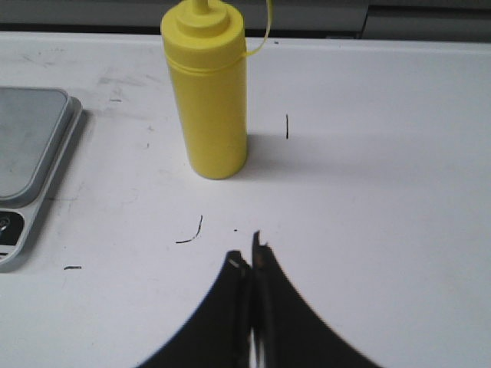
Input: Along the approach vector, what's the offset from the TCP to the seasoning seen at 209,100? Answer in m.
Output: About 0.199 metres.
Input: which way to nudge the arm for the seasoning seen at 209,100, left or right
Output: Pretty sure it's left.
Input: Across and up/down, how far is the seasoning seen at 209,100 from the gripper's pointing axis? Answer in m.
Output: Go 0.031 metres left and 0.022 metres up.
